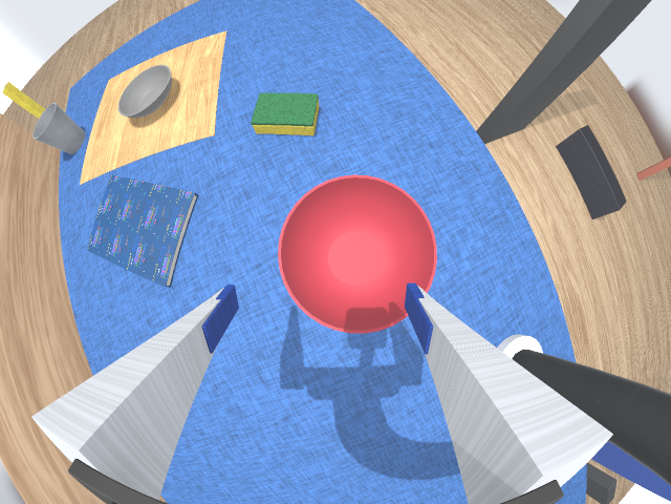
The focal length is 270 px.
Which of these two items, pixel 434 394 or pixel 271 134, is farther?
pixel 271 134

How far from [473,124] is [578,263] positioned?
3.576ft

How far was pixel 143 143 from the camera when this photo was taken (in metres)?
0.35

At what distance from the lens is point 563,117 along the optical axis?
137.6 centimetres

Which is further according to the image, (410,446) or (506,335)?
(506,335)

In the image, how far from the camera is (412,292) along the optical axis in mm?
140

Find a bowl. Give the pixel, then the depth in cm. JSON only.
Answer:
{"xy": [355, 253], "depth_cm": 32.1}

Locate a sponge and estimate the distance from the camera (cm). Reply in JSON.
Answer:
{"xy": [285, 113], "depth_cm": 32.2}

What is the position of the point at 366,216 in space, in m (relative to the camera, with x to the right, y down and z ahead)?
(0.037, -0.042, 0.319)

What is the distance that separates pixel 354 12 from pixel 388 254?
0.49m

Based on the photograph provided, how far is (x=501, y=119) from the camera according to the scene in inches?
42.34

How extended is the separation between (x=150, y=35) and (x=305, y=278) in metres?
0.72

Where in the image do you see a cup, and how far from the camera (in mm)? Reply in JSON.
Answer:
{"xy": [61, 132], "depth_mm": 290}

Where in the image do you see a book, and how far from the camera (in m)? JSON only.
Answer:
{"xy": [142, 227], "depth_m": 0.317}

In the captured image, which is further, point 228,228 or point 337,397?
point 228,228

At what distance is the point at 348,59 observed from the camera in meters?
0.37

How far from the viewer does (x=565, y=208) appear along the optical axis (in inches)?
49.77

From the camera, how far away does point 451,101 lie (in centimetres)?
36.1

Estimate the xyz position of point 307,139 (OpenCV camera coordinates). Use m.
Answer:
(-0.038, -0.155, 0.348)

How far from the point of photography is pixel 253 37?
38.5cm

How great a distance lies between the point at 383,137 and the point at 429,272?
201mm
